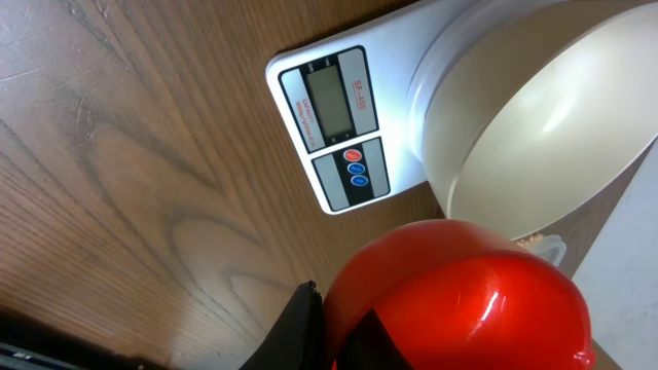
1. Tell me which of the spot at pixel (394, 80) and the spot at pixel (121, 57) sits nearer to the lens. Reply in plain English.
In this photo, of the spot at pixel (394, 80) and the spot at pixel (121, 57), the one closer to the camera is the spot at pixel (121, 57).
2. What's the range from the camera to the scale at (335, 130)? Report lengths in millimetres. Reply in plain English.
The depth of the scale at (335, 130) is 239 mm.
3. I want the depth gap: how far behind the spot at pixel (638, 89) is the spot at pixel (244, 290)? Report lengths in millimetres. Reply in plain English.
The distance from the camera to the spot at pixel (244, 290) exceeds that to the spot at pixel (638, 89) by 145 mm.
